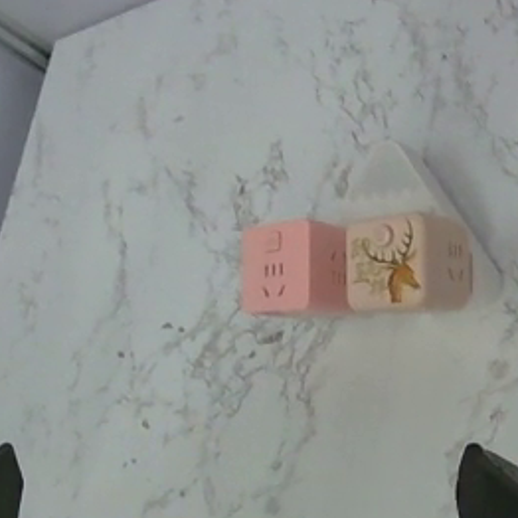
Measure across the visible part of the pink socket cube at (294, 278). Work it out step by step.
True size ≈ 6.0 cm
Edge pixels: (294, 220), (294, 313)
Size in the image = 313 - 220 = 93 px
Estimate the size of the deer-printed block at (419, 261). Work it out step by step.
True size ≈ 7.7 cm
Edge pixels: (348, 261), (471, 261)
Size in the image = 471 - 348 = 123 px
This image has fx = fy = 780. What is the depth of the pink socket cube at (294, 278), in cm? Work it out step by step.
Distance = focal length × true size / size in the image = 780 × 6.0 / 93 = 50.3 cm
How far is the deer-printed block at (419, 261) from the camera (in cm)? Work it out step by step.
Distance = focal length × true size / size in the image = 780 × 7.7 / 123 = 48.8 cm
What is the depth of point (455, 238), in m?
0.47
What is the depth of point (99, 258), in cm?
81.0
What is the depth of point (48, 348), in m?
0.82
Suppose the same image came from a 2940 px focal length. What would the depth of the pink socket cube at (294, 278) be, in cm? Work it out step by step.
Distance = focal length × true size / size in the image = 2940 × 6.0 / 93 = 189.7 cm
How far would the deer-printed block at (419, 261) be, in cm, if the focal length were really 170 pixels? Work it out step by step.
Distance = focal length × true size / size in the image = 170 × 7.7 / 123 = 10.6 cm
